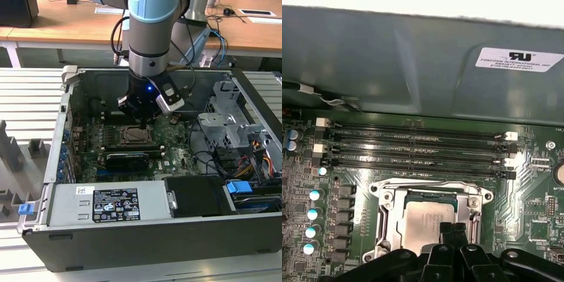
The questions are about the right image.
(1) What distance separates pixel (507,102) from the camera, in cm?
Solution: 14.6 centimeters
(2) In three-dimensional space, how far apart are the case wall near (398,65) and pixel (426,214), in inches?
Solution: 4.8 inches
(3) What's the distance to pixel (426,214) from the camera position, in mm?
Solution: 183 millimeters
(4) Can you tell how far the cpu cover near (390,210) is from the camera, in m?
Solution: 0.186 meters
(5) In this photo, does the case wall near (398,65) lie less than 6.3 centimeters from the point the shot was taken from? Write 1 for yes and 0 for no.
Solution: 0
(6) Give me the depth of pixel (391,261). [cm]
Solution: 10.4 centimeters
